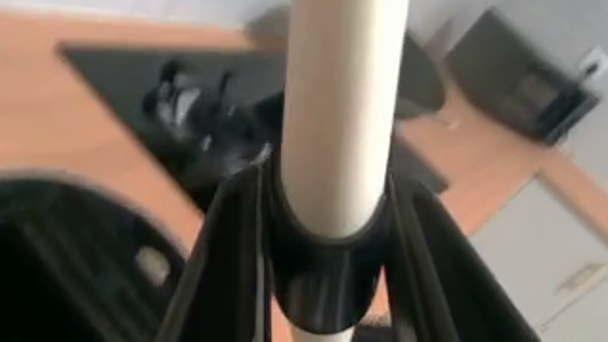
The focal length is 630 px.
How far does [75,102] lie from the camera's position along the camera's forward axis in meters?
0.740

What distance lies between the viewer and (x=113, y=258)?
0.289 m

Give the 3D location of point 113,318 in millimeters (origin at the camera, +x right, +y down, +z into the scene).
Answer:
(-83, 64, 262)

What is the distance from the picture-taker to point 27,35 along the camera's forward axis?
0.782 metres

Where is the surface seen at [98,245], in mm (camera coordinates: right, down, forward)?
(-98, 36, 289)

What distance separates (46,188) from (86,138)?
43.5cm

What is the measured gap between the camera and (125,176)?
27.02 inches

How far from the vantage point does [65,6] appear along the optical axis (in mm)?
866

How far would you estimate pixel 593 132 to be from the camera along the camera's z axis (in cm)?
193.8

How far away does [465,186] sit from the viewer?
1.371m

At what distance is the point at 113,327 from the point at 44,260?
4.4 cm

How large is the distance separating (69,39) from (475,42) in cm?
140.6

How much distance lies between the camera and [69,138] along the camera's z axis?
2.246ft

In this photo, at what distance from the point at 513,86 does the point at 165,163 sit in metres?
1.333

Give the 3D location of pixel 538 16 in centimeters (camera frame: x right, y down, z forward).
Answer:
(72.1, -47.5, 197.8)

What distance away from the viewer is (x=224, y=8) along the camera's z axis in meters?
1.114
